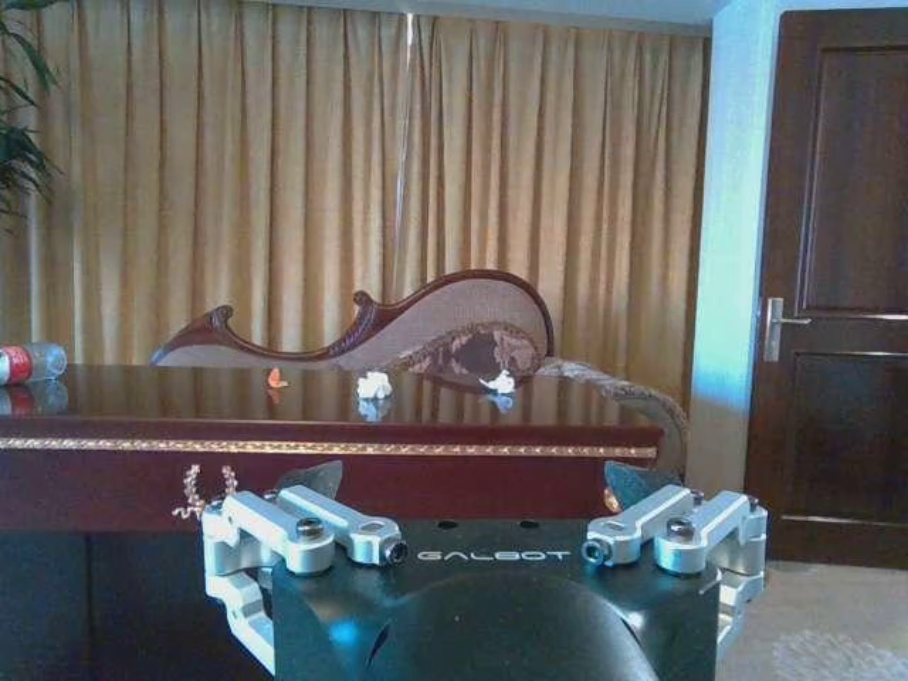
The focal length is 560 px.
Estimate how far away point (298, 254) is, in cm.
272.2
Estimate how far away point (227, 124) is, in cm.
264.0
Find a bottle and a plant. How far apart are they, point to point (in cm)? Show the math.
Bottle: at (33, 361), depth ≈ 87.5 cm
Plant: at (26, 169), depth ≈ 228.5 cm
Difference across the image ≈ 133.1 cm
Depth difference = 228.5 - 87.5 = 141.0 cm
Distance = √(difference across the image² + depth difference²) = √(133.1² + 141.0²) = 193.9 cm
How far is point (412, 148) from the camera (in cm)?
272.0
